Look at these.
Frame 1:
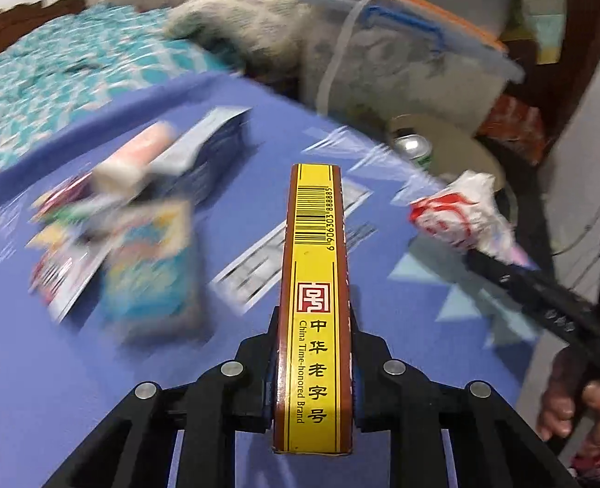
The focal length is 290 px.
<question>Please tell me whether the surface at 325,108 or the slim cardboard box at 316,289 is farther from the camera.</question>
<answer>The surface at 325,108</answer>
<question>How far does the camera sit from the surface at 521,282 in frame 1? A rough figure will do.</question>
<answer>145 mm</answer>
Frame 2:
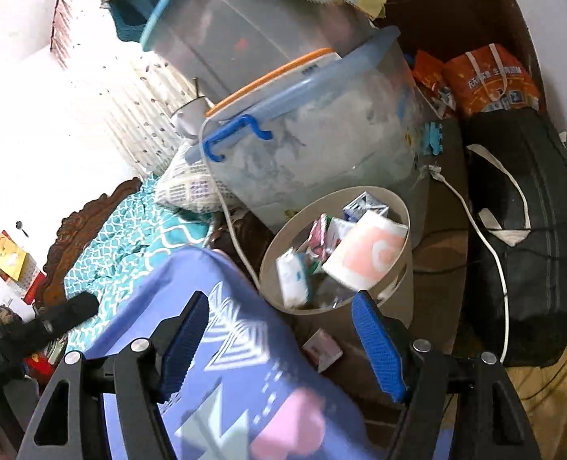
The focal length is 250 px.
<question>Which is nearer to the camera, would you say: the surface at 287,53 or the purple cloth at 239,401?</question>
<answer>The purple cloth at 239,401</answer>
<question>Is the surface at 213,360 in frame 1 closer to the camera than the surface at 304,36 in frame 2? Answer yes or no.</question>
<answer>Yes</answer>
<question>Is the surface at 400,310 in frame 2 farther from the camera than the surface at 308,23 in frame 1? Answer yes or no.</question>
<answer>No</answer>
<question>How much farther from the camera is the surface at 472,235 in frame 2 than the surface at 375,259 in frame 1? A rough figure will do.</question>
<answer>174 mm</answer>
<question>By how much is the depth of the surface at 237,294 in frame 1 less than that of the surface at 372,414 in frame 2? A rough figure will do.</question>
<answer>95 mm</answer>
